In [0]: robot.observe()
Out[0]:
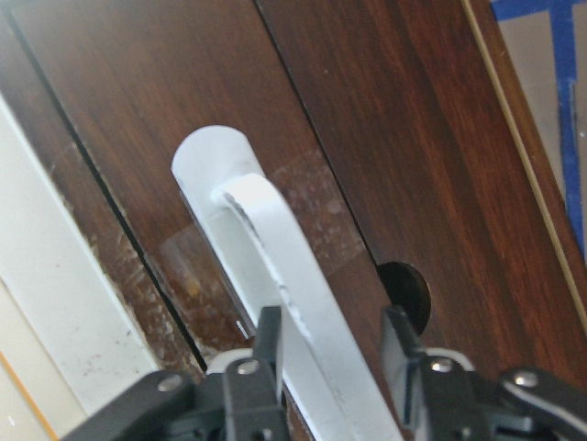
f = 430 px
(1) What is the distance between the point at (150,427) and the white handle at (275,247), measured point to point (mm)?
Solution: Estimated: 60 mm.
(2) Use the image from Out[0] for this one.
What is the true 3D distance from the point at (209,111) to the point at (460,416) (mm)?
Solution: Just about 125 mm.
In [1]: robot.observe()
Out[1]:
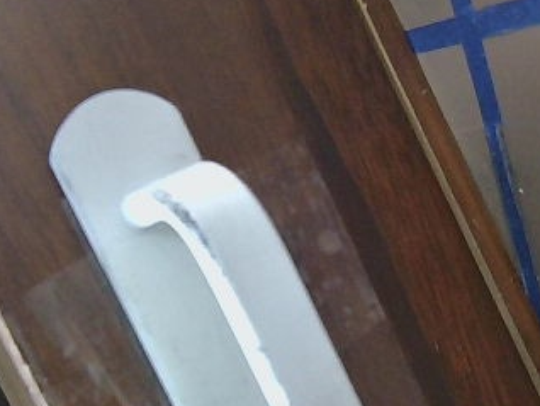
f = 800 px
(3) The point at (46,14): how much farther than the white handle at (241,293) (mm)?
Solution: The point at (46,14) is 28 mm farther back.
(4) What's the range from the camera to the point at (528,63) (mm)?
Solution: Looks like 265 mm.
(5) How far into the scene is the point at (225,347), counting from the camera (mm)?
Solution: Depth: 159 mm.
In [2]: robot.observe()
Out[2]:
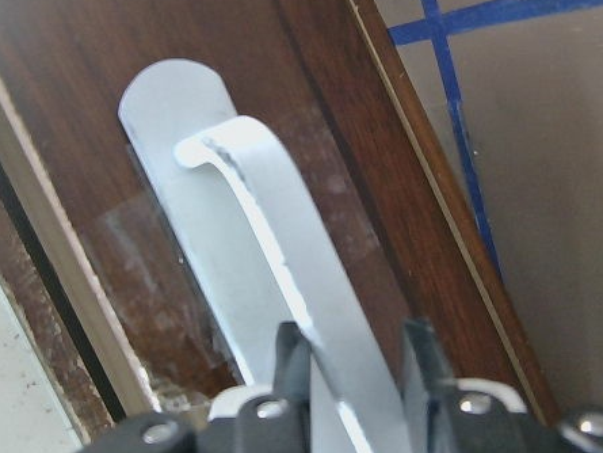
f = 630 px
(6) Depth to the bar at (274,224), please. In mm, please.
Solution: Its depth is about 137 mm.
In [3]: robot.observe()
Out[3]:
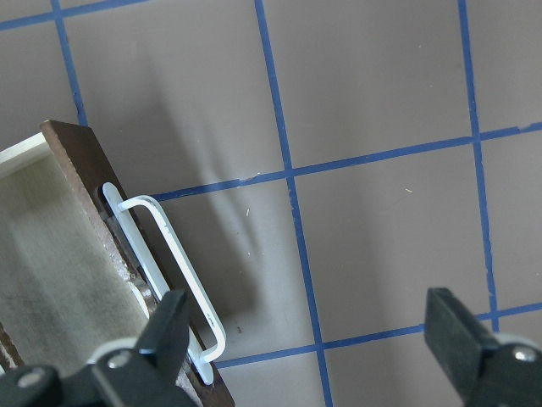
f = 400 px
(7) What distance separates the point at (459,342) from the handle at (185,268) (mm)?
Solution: About 294 mm.
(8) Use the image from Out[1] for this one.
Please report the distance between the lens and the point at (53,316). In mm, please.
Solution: The camera is 157 mm from the point at (53,316).
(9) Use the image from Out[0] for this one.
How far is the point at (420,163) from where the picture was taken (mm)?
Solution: 191 mm, roughly.
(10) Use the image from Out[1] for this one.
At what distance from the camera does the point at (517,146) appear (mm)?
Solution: Its depth is about 283 mm.
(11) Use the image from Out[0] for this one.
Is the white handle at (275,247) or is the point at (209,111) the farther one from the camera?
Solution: I think the point at (209,111).
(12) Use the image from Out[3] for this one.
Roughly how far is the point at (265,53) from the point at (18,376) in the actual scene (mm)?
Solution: 444 mm or so.
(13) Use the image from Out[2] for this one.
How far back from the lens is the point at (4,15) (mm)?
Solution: 149 mm from the camera.
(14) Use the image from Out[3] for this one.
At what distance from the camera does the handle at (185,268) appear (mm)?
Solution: The depth is 375 mm.
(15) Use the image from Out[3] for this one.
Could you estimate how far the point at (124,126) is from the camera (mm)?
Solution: I'd say 483 mm.
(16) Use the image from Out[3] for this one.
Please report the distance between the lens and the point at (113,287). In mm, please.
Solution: Depth: 459 mm.
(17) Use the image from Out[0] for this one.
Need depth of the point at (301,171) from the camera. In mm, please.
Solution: 170 mm from the camera.
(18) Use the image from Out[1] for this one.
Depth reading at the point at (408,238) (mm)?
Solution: 291 mm, roughly.
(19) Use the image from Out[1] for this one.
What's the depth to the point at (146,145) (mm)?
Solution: Roughly 162 mm.
